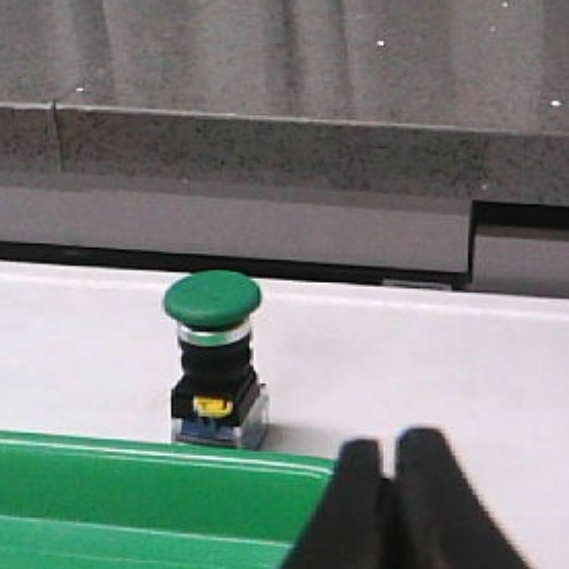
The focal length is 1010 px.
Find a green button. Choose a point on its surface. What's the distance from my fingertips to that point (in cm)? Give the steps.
Where the fingertips would meet: at (409, 512), depth ≈ 11.7 cm
Green button: at (209, 299), depth ≈ 39.3 cm
Forward = object depth − fingertip depth = 39.3 − 11.7 = 27.6 cm
Right of the fingertips ≈ -7.0 cm
Down from the fingertips ≈ -0.6 cm
Total distance = √(forward² + right² + down²) = √(27.6² + (-7.0)² + (-0.6)²) = 28.5 cm
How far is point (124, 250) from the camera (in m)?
0.591
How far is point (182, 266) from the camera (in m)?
0.588
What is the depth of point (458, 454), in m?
0.431
